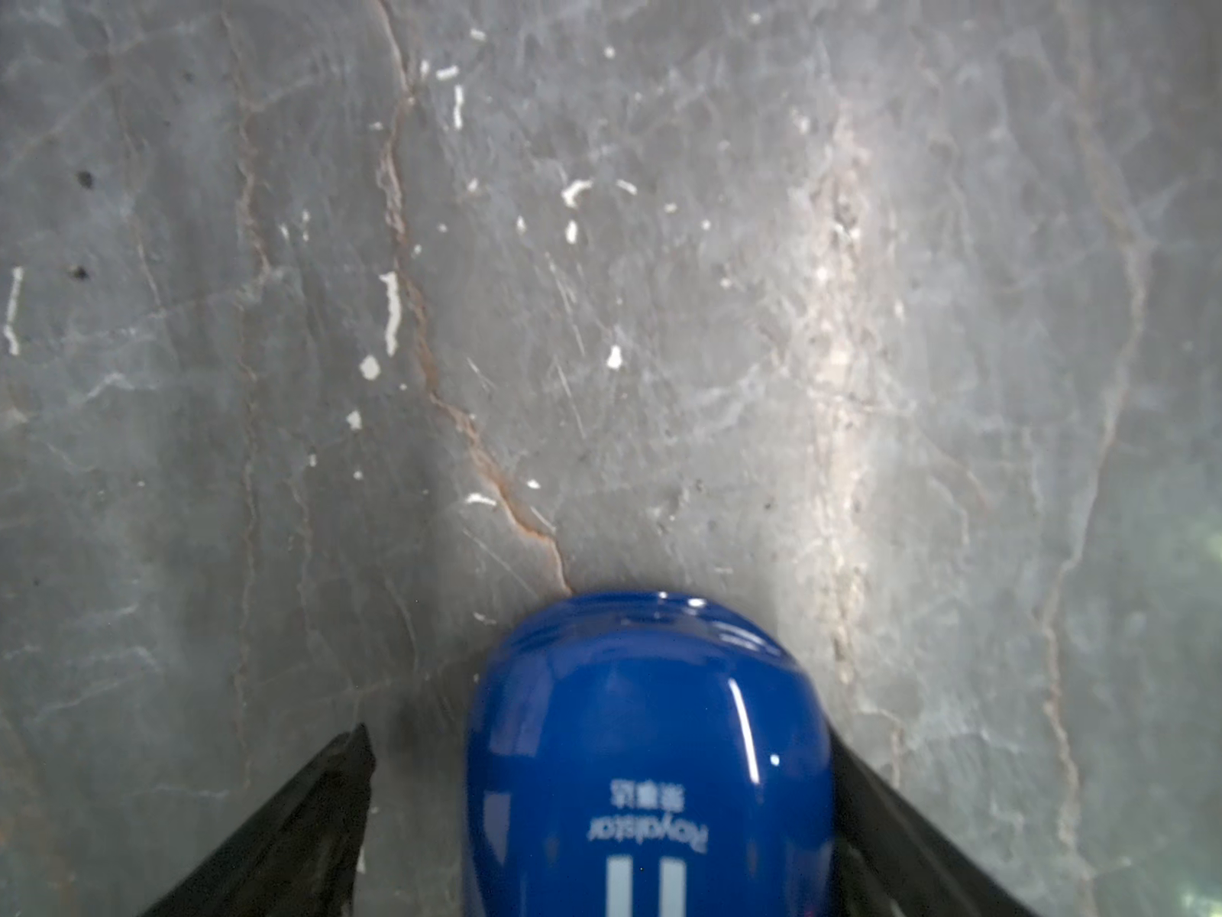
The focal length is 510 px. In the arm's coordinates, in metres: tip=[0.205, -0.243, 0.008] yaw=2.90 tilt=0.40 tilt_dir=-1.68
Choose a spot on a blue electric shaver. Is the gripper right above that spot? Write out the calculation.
Blue electric shaver: at (645, 755)
Where the gripper would land: (580, 753)
Error right in the image ≈ 0.010 m
Error up in the image ≈ 0.016 m
Image right, in the arm's axes = (cos(yaw), sin(yaw)) = (cos(2.90), sin(2.90)) = (-0.971, 0.239)
Image up, in the arm's axes = (-sin(yaw), cos(yaw)) = (-0.239, -0.971)
Move = error right × image right + error up × image up = 0.010 × (-0.971, 0.239) + 0.016 × (-0.239, -0.971) = (-0.014, -0.013) m
Goal = tip + move = (0.205, -0.243) + (-0.014, -0.013) = (0.191, -0.256) m
Length of the move = √((-0.014)² + (-0.013)²) = 0.019 m
Lined up (within 0.02 m)? 0.019 < 0.02, so yes
